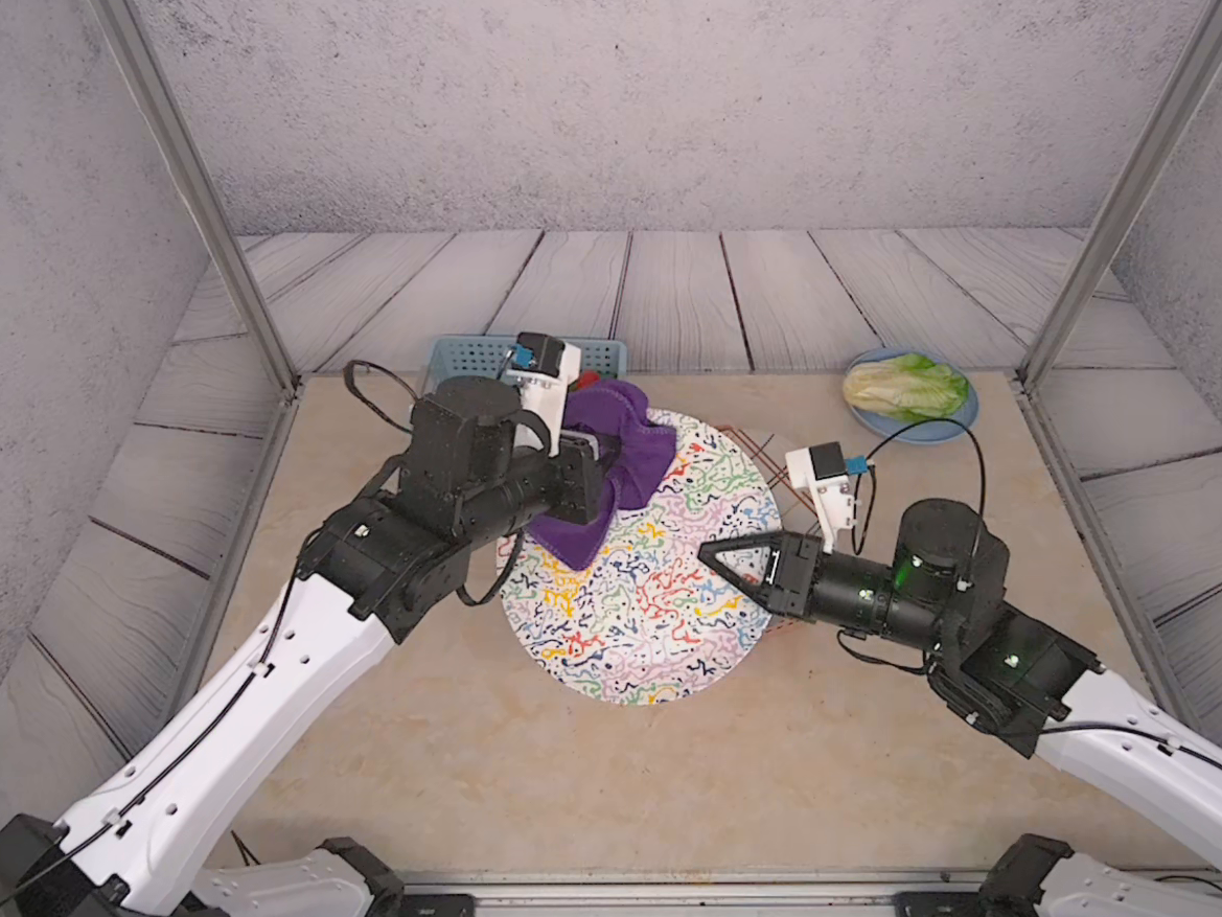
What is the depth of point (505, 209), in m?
1.057
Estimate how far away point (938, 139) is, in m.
0.982
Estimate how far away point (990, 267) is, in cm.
113.1
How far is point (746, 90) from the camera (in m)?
0.939
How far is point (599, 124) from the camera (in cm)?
97.2
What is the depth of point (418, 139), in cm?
98.1
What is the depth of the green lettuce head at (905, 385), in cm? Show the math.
Actual span ≈ 17.6 cm
Edges: (845, 370), (965, 400)
Apparent span = √((965 - 845)² + (400 - 370)²) = 124 px
Focal length ≈ 790 px
Depth = focal length × actual span / apparent span = 790 × 17.6 / 124 = 112.1 cm
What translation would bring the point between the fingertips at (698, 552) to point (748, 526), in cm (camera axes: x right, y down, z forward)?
4.3, -2.2, 0.0
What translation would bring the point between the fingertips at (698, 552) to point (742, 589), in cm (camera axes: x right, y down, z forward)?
3.2, 2.4, -3.5
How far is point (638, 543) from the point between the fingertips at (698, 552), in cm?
5.5
